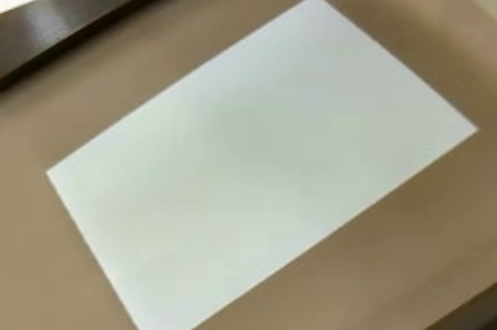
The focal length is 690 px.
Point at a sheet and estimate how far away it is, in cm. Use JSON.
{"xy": [294, 129], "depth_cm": 52.9}
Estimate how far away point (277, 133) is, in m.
0.533
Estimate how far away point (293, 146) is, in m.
0.523
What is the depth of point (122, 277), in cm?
51.8
